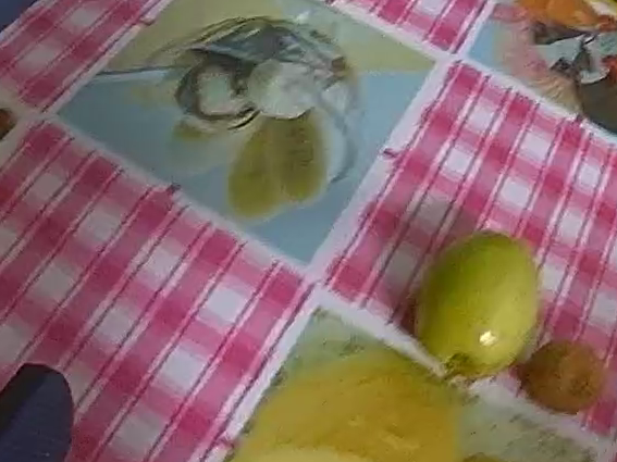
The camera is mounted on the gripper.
<question>Could you tell me whether the green fruit located at (474, 313) would fit into a gap 8 centimetres wide? Answer yes or no.</question>
<answer>Yes</answer>
<question>Depth reading at the green fruit located at (474, 313)? No need to be exact. Say it as you would aloud.</question>
<answer>Nineteen centimetres</answer>
